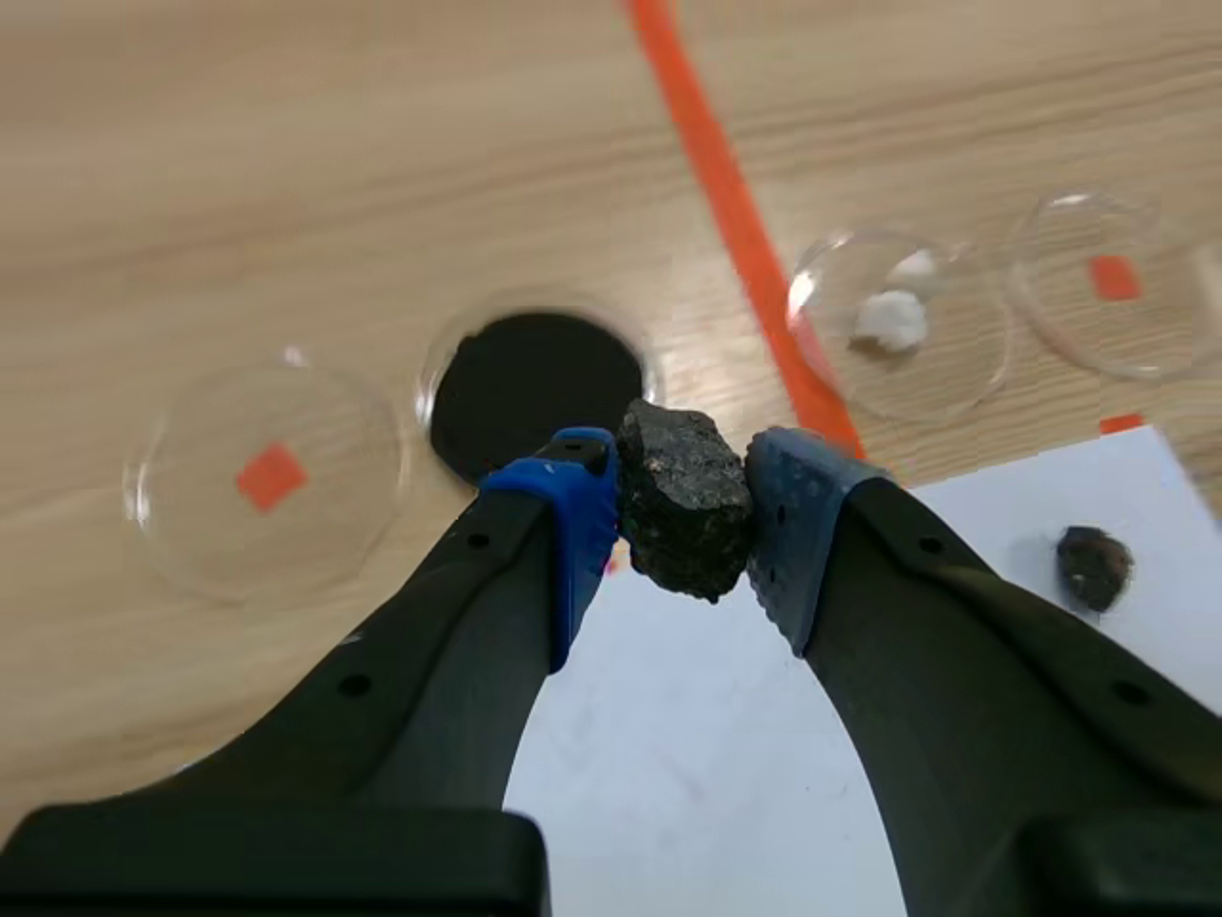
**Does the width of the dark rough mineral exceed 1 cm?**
yep

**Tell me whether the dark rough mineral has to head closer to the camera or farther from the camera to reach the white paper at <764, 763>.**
farther

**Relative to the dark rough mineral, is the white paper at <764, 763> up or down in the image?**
down

